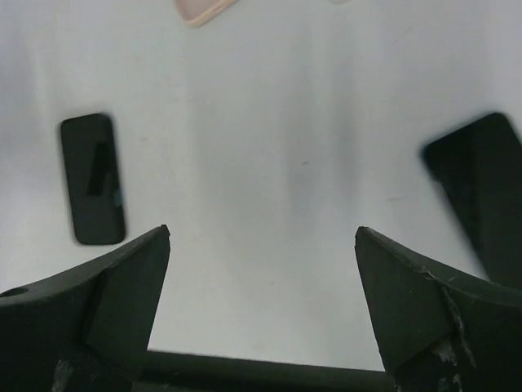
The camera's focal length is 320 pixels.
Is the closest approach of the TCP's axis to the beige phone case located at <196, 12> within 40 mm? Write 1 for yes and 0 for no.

0

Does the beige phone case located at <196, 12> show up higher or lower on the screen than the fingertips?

Higher

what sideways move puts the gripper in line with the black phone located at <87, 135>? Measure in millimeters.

Left: 202 mm

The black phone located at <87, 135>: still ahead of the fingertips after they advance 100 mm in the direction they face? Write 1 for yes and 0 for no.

1

